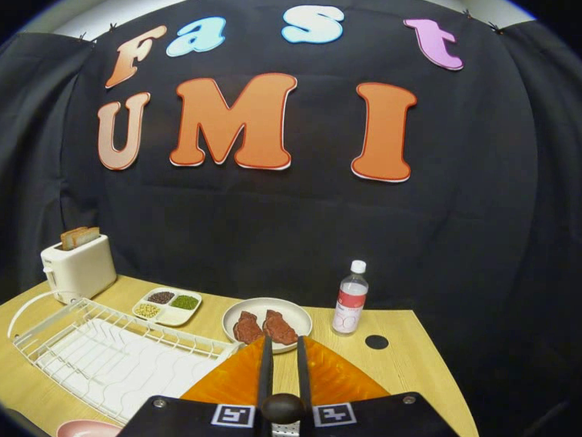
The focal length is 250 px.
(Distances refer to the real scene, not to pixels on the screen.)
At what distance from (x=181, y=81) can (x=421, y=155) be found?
71.8cm

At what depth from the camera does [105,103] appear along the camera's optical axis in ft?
2.126

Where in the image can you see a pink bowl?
[87, 435]

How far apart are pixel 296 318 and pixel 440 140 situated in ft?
2.073

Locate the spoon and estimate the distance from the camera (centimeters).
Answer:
[284,408], 5.7 centimeters

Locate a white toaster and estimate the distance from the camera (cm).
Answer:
(79,267), 43.9 cm

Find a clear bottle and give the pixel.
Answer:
(350,298)

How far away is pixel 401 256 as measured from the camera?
628 mm

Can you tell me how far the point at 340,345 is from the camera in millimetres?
458

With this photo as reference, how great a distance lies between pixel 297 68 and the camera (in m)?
0.553

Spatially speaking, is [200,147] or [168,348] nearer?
[168,348]

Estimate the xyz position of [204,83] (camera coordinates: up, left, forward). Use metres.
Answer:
(0.447, 0.238, 0.589)

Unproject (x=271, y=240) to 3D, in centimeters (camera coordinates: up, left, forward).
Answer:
(-6.6, 5.3, 66.4)

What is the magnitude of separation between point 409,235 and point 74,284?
34.10 inches

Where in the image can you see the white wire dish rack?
(114, 357)

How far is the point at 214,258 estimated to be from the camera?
2.295 feet

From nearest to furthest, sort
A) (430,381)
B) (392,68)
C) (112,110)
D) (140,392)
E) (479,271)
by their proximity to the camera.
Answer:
1. (140,392)
2. (430,381)
3. (392,68)
4. (479,271)
5. (112,110)

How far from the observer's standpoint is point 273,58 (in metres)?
0.554

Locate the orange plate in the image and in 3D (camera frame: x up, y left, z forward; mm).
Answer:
(347, 384), at (-76, -24, 79)

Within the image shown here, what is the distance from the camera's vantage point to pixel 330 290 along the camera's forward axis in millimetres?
670

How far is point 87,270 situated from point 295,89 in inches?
29.48

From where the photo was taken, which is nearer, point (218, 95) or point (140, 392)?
point (140, 392)

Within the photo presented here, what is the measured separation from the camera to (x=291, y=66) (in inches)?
21.79
